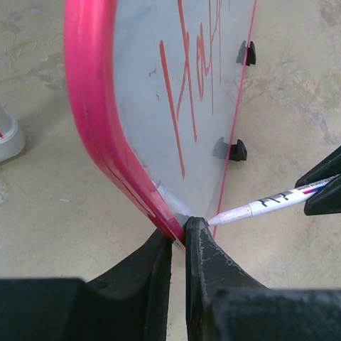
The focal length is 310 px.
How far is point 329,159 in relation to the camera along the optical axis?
0.194 m

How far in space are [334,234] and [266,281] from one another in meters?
0.115

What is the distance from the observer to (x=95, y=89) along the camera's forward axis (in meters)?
0.062

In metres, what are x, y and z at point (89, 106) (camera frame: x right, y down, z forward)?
(-0.016, -0.013, 0.064)

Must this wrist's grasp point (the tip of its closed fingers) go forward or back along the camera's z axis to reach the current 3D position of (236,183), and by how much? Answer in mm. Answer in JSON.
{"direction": "forward", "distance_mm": 211}

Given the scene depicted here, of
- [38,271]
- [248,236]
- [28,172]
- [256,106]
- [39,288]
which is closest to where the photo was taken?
[39,288]

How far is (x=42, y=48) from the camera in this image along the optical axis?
36.3cm

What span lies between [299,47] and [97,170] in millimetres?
359

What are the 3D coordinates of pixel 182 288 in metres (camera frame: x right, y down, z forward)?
(0.005, 0.044, 0.114)

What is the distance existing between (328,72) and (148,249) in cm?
47.1

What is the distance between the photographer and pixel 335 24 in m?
0.493

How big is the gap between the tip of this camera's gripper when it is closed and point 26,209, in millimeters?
212

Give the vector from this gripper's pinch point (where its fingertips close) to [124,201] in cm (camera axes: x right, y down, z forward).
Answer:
(-5.4, 0.7, 17.6)

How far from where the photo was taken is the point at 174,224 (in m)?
0.116

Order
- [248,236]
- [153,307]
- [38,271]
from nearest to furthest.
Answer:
[153,307], [38,271], [248,236]

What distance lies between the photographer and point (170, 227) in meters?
0.110

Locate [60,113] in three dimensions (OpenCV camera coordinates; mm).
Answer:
(-117, -62, 342)

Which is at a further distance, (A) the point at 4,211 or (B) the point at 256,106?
(B) the point at 256,106

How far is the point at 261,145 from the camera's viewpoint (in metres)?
0.383

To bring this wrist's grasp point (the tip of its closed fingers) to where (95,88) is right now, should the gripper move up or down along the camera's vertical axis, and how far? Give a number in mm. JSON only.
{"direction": "up", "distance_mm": 42}

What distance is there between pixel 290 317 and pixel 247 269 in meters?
0.323

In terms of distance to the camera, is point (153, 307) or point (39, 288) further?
point (153, 307)

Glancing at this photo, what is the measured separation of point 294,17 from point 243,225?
35.8 cm

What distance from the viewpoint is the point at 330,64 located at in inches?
18.08

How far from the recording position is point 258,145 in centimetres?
38.2

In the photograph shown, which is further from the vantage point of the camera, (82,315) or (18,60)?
(18,60)

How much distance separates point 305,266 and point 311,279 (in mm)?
17
